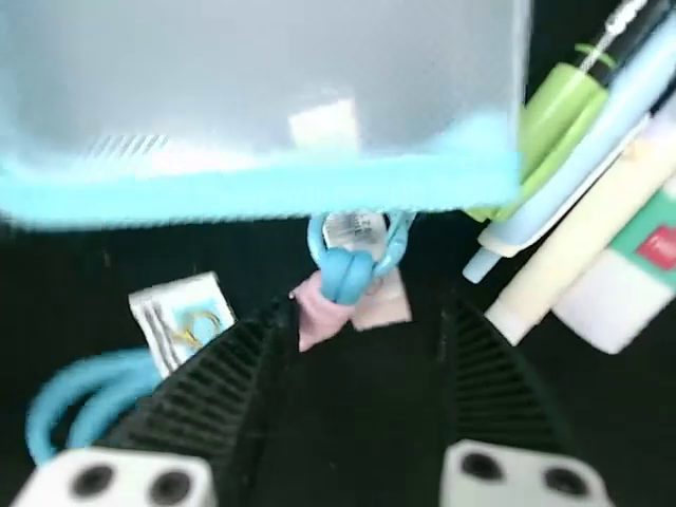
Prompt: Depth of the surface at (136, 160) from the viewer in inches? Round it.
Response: Around 5 inches.

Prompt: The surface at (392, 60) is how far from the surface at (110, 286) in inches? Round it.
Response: Around 4 inches.

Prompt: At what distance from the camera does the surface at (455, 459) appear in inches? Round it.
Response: Around 3 inches.

